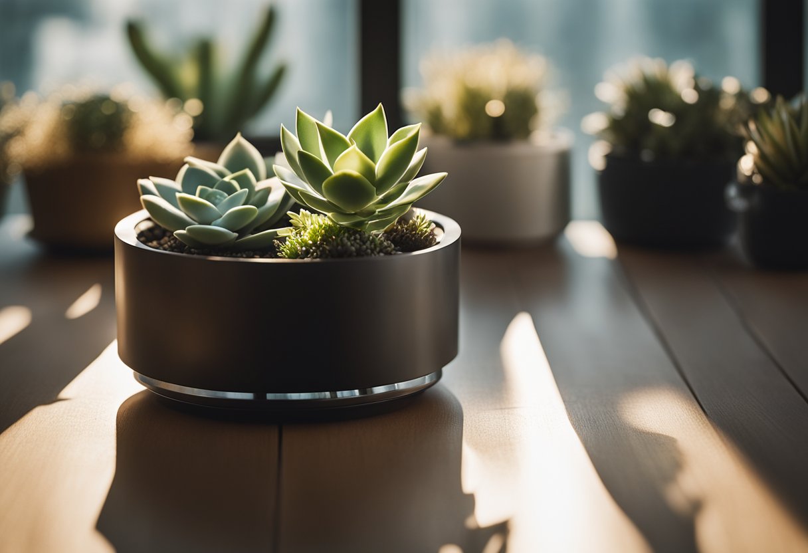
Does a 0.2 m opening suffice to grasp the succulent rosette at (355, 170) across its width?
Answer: yes
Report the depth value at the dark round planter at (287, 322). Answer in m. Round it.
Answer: 0.88 m
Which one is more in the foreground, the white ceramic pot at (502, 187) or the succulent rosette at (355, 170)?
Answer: the succulent rosette
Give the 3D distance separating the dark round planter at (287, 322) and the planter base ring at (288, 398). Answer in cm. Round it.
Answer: 5 cm
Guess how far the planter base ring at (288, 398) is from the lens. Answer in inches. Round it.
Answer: 35 in
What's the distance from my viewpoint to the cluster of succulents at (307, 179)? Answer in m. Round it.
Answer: 0.88 m
